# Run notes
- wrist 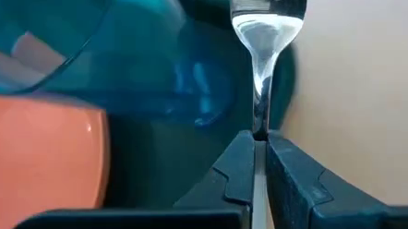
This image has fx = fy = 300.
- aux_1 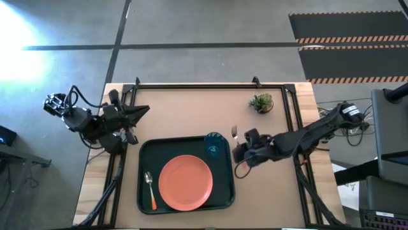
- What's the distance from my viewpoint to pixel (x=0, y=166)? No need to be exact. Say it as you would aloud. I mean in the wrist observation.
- fourteen inches
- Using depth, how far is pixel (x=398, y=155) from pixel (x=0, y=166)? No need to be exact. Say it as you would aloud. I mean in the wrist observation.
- sixteen inches
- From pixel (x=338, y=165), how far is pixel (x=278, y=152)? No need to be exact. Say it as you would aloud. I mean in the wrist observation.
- seven inches
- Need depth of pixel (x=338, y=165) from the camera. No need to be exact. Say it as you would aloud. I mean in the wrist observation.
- nine inches
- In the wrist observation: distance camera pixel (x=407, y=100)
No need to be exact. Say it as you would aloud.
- nine inches
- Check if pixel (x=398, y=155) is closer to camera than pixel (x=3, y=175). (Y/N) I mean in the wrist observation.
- Y
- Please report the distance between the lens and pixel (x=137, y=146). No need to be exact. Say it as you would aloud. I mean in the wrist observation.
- twelve inches
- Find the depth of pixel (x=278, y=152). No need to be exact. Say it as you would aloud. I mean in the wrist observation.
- three inches
